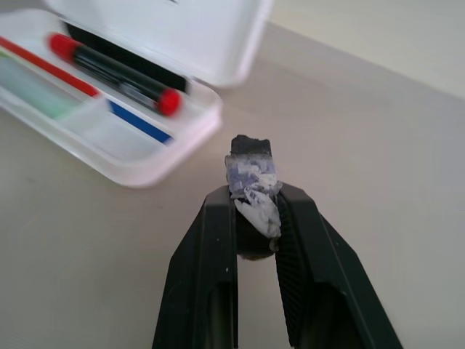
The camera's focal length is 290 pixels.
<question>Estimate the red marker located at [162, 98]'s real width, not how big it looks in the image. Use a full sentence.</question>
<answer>From the image, the width of the red marker located at [162, 98] is estimated at 1.8 cm.</answer>
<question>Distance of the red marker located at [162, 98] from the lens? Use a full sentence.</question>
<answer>Measured from the camera, the red marker located at [162, 98] is 18.7 cm away.</answer>
